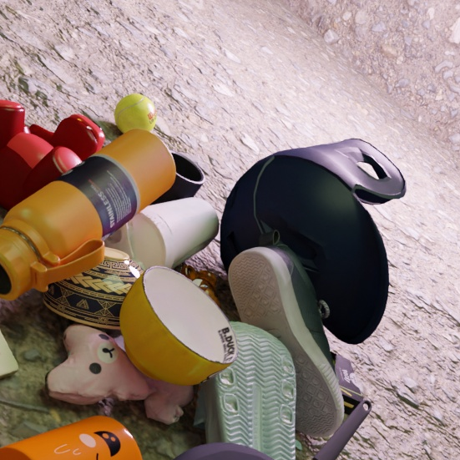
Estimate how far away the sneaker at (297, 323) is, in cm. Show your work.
Edges: (257, 246), (322, 438)
Real span across the line of sight: about 23.0 cm
Span in the image = sqrt((322 - 257)^2 + (438 - 246)^2) = 203 px
Focal length: about 770 px
Distance from the camera = focal length * real span / span in the image = 770 * 23.0 / 203 = 87.2 cm
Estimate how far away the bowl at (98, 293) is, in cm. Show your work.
Edges: (106, 247), (76, 322)
Real span across the line of sight: about 8.2 cm
Span in the image = sqrt((106 - 76)^2 + (322 - 247)^2) = 81 px
Distance from the camera = focal length * real span / span in the image = 770 * 8.2 / 81 = 78.0 cm
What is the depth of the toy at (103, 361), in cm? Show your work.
Edges: (45, 383), (147, 384)
Real span across the line of sight: about 9.5 cm
Span in the image = sqrt((147 - 45)^2 + (384 - 383)^2) = 102 px
Distance from the camera = focal length * real span / span in the image = 770 * 9.5 / 102 = 71.7 cm
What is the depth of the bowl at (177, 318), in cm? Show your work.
Edges: (173, 269), (174, 384)
Real span across the line of sight: about 10.7 cm
Span in the image = sqrt((174 - 173)^2 + (384 - 269)^2) = 115 px
Distance from the camera = focal length * real span / span in the image = 770 * 10.7 / 115 = 71.6 cm
